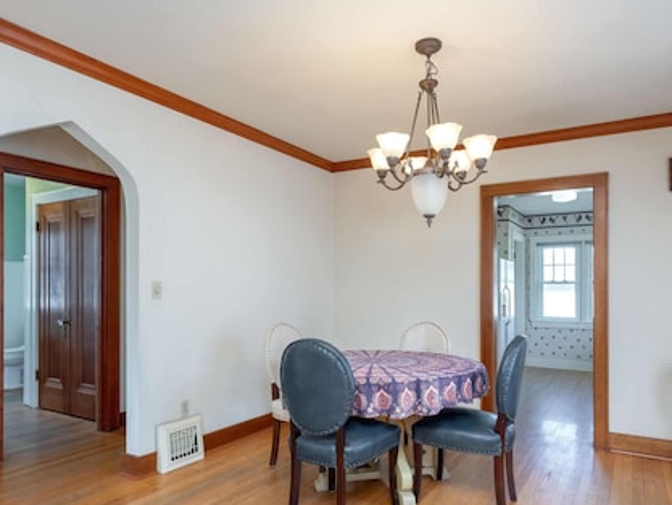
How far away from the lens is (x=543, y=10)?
237 centimetres

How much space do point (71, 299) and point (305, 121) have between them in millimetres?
2671

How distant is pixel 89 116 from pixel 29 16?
1.92 ft

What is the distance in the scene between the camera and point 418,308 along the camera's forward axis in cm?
467

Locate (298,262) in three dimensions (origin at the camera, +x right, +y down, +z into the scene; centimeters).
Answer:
(-35, 10, 473)

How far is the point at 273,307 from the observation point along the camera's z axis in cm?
437

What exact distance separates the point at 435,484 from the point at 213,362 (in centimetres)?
181

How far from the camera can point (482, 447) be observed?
2514mm

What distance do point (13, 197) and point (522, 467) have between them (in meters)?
5.99

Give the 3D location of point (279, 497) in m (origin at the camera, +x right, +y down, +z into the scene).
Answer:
(-0.33, 1.43, 2.80)

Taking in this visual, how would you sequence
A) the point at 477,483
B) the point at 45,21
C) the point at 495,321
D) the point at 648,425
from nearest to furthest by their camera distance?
the point at 45,21, the point at 477,483, the point at 648,425, the point at 495,321

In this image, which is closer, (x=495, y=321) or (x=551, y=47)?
(x=551, y=47)

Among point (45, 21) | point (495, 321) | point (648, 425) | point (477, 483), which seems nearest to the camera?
point (45, 21)

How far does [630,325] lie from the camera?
3.73 meters

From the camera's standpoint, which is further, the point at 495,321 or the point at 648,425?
the point at 495,321

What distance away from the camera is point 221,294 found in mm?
3826

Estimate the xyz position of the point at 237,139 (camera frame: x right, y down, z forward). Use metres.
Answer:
(-0.78, -0.89, 4.07)

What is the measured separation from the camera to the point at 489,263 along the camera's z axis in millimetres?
4344

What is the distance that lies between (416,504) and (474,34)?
2.50 metres

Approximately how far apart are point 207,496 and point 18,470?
1415 mm

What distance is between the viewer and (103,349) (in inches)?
167

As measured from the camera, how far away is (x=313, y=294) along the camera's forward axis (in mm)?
4896

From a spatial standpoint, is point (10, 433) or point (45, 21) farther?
point (10, 433)
